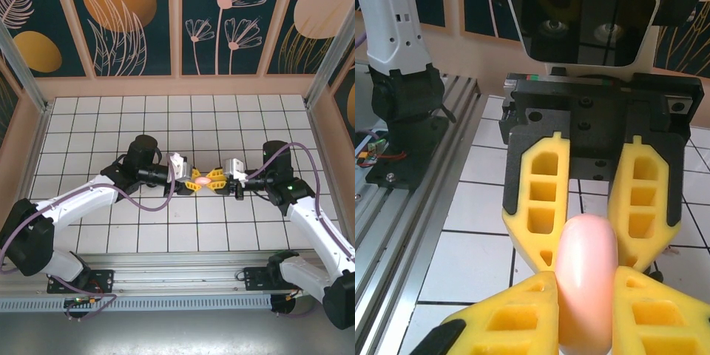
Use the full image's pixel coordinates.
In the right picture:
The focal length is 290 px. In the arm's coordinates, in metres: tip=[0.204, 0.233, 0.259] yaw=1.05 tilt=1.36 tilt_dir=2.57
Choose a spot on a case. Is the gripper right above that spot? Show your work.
Case: at (587, 274)
Where the gripper would land: (583, 288)
Gap right in the picture: about -0.002 m
Gap up in the picture: about -0.002 m
Picture right, in the arm's axes = (cos(yaw), sin(yaw)) = (cos(1.05), sin(1.05)) = (0.498, 0.867)
Picture up, in the arm's axes = (-sin(yaw), cos(yaw)) = (-0.867, 0.498)
Move = gap right * picture right + gap up * picture up = -0.002 * (0.498, 0.867) + (-0.002) * (-0.867, 0.498) = (0.001, -0.003) m
Goal = tip + move = (0.204, 0.233) + (0.001, -0.003) = (0.205, 0.230) m
Distance to move = sqrt(0.001^2 + (-0.003)^2) = 0.003 m
Lined up (within 0.02 m)? 0.003 < 0.02, so yes
